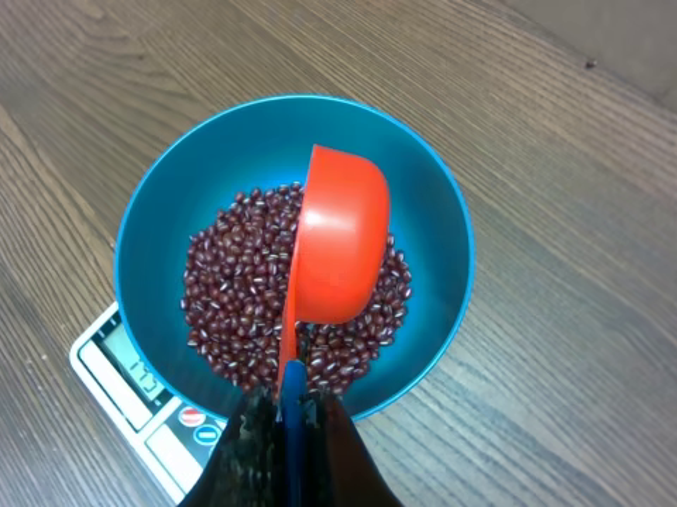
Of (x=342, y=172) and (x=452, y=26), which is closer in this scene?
(x=342, y=172)

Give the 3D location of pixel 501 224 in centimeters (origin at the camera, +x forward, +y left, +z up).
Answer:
(33.1, -11.4, 2.0)

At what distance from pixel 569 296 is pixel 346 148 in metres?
0.18

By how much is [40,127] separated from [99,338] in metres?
0.20

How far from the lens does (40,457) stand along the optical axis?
0.895 feet

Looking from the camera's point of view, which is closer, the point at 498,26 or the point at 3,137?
the point at 3,137

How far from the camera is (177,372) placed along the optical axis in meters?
0.20

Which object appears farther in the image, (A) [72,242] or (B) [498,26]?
(B) [498,26]

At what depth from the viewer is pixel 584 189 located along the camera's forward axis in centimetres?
34.1

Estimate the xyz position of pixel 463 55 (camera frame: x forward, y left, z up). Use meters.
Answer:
(0.386, -0.103, 0.164)

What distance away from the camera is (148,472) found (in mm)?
270

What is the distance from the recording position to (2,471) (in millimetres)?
270

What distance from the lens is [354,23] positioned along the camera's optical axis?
1.307 feet

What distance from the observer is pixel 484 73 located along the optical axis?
14.90 inches

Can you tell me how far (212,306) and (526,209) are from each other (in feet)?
0.75

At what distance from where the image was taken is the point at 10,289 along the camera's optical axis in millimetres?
311

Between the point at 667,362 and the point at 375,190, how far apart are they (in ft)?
0.85
